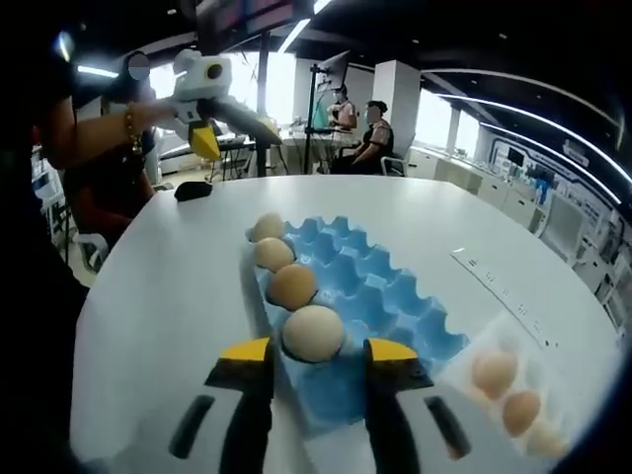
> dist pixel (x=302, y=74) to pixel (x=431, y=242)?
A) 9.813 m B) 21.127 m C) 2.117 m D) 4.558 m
D
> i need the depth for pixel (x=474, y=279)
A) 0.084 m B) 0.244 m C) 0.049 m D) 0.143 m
B
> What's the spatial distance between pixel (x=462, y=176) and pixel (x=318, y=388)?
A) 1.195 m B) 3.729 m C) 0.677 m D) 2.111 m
B
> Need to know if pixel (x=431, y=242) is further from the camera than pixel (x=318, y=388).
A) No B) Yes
B
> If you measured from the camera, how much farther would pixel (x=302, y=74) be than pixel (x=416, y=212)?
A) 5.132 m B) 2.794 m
B
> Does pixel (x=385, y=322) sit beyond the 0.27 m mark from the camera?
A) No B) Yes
A
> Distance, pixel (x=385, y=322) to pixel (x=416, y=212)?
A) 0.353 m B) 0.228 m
A
